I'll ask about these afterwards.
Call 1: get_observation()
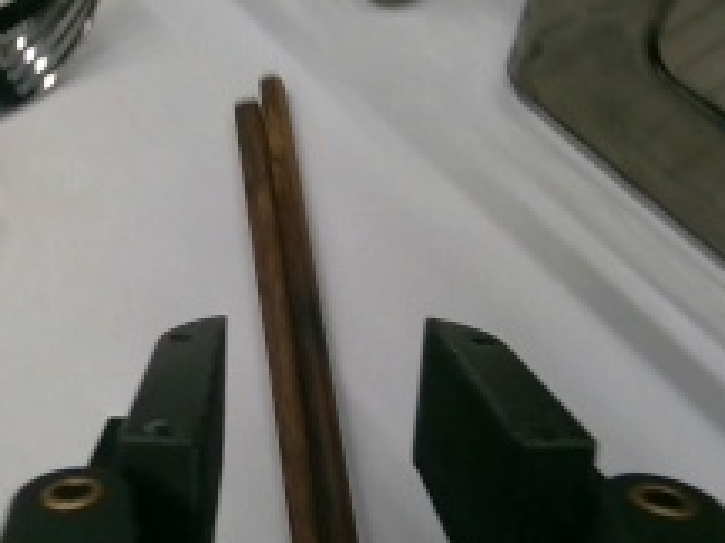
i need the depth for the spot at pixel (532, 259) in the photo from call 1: 17.6 centimetres
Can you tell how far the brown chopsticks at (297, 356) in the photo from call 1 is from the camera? 15.9 centimetres
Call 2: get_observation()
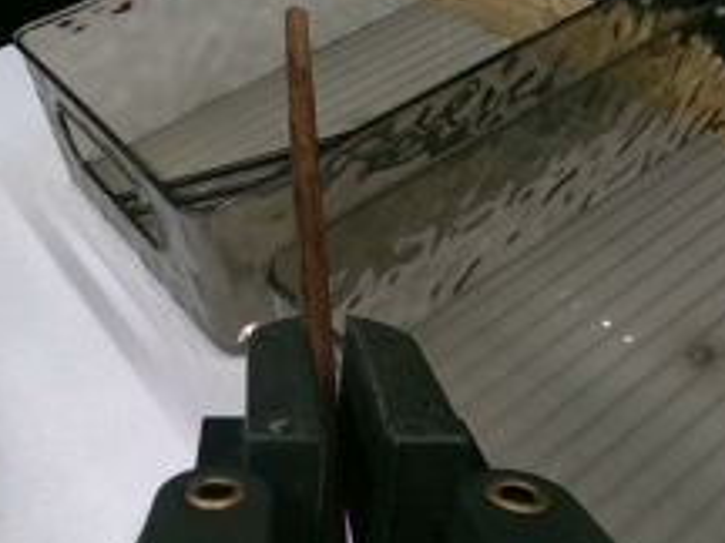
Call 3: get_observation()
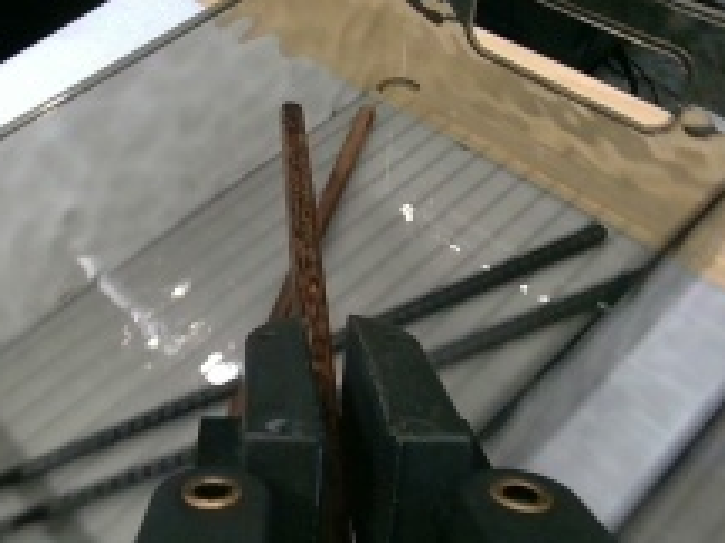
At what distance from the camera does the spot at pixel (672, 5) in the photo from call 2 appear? 33.3 centimetres
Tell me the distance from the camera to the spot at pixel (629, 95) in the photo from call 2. 29.1 centimetres
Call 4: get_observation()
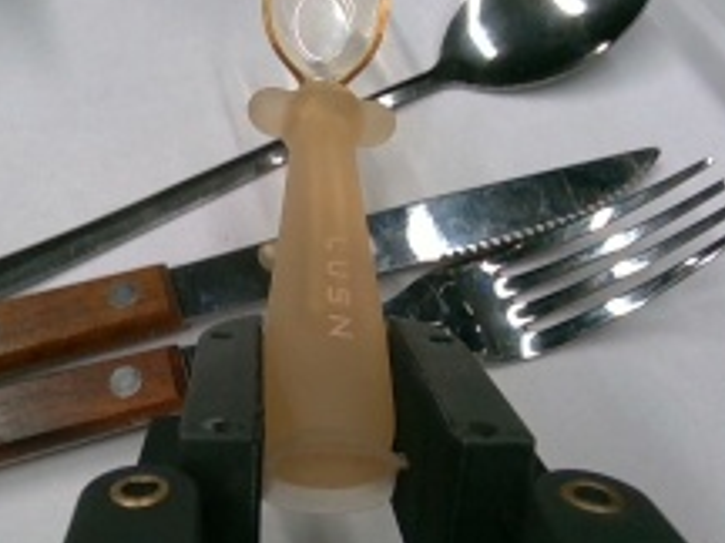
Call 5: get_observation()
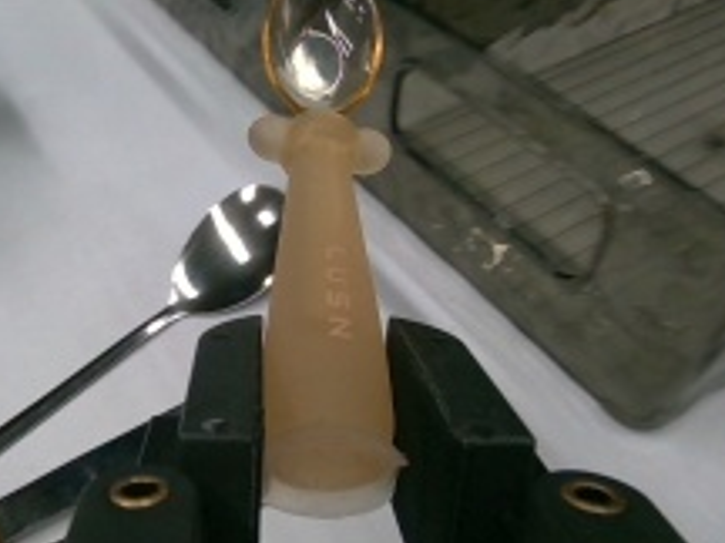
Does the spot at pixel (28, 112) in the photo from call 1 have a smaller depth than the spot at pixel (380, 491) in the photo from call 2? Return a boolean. false
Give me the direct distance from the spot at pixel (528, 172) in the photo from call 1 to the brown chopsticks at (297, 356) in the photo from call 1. 7.6 centimetres
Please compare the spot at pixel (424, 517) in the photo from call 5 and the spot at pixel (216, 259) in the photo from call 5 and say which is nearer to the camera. the spot at pixel (424, 517) in the photo from call 5
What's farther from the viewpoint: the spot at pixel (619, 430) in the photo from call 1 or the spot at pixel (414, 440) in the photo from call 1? the spot at pixel (619, 430) in the photo from call 1
